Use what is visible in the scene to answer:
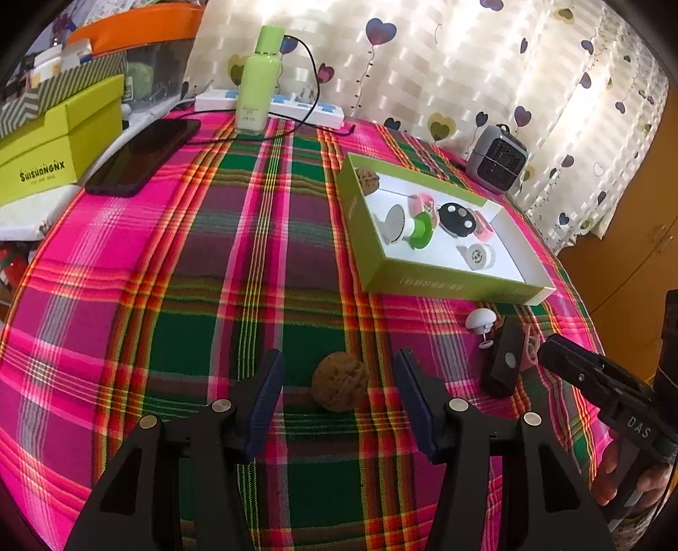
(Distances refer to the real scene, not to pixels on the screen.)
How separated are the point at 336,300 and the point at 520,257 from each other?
269mm

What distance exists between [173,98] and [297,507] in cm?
62.8

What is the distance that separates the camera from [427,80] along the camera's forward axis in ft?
1.396

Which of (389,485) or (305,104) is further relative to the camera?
(305,104)

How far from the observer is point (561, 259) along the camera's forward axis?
2.668 feet

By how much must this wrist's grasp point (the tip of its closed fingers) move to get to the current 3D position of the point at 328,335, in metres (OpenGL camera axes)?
(-0.006, 0.007, -0.021)

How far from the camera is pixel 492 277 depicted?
185mm

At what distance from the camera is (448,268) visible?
0.553 feet

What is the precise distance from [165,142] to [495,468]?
0.423 metres

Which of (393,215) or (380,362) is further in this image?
(393,215)

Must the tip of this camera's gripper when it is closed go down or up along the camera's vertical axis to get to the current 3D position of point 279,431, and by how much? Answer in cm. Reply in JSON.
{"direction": "down", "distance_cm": 3.5}

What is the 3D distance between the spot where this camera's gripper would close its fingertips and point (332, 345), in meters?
0.019

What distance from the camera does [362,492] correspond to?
0.102m

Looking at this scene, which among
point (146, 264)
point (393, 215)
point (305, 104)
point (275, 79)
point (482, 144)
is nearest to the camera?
point (146, 264)

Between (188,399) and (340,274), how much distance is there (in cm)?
12.6

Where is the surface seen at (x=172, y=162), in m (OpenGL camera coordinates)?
(-0.172, 0.131, -0.207)

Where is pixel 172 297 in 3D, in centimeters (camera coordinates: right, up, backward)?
(-10.0, -0.5, -13.3)

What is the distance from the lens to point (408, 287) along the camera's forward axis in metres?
0.179

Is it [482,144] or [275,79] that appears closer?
[275,79]

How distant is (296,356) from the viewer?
13.8 centimetres

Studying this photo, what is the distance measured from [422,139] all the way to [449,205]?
15.96 inches

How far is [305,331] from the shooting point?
0.149 metres

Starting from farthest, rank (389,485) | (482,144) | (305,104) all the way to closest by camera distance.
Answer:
(482,144) > (305,104) > (389,485)

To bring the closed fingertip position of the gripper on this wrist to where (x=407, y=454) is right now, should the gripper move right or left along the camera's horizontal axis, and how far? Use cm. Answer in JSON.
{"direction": "right", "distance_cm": 3.8}

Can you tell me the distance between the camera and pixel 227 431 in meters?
0.065

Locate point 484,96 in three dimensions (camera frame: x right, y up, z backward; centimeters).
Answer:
(36.0, 47.1, -43.8)

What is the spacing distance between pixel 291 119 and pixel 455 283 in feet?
1.151
